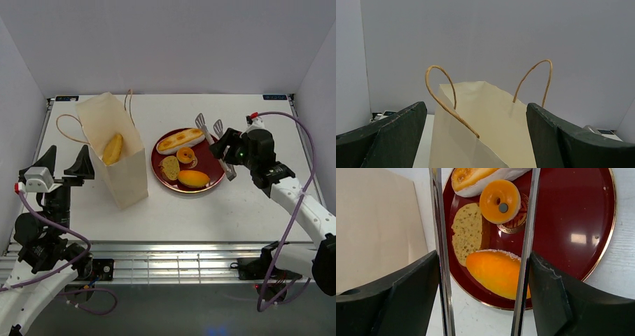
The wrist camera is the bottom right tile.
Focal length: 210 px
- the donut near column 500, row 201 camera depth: 12.7 inches
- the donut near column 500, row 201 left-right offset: right by 0.7 inches
